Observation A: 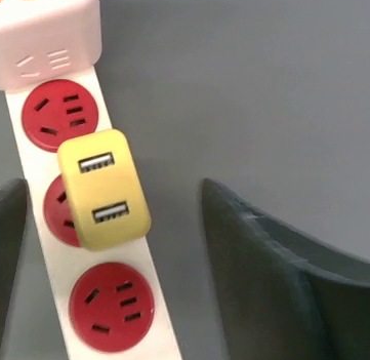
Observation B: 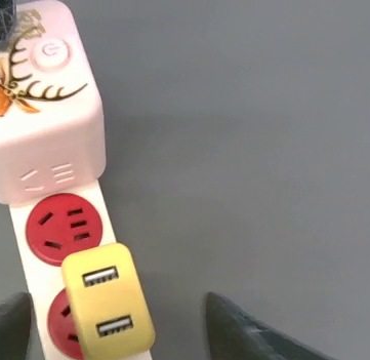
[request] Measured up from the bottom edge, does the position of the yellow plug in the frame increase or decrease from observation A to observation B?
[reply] decrease
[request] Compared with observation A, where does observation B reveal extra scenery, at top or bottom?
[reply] top
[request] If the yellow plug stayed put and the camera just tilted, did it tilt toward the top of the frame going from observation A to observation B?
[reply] yes
